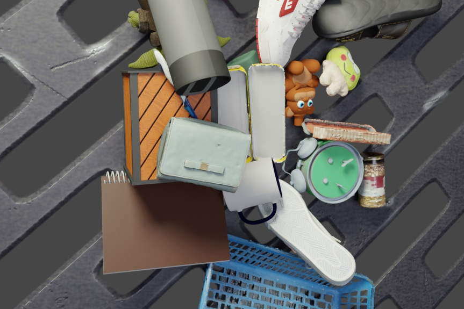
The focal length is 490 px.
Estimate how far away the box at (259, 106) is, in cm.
87.9
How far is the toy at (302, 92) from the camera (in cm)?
94.1
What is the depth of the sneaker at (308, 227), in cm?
92.4
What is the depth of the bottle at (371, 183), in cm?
101.6
